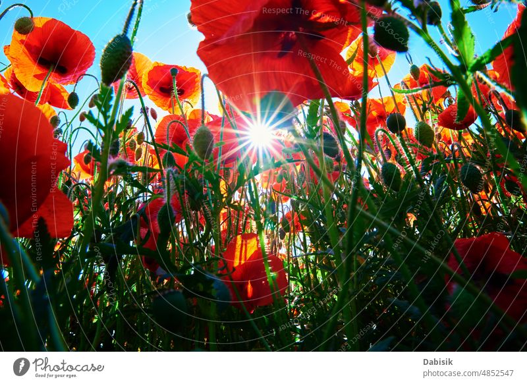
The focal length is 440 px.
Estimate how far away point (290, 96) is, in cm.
20.4
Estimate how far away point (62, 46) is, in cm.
42.4
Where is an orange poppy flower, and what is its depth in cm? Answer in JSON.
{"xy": [49, 54], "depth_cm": 42.5}
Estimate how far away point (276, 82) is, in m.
0.208
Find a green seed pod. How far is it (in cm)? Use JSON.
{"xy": [116, 59], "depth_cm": 16.9}
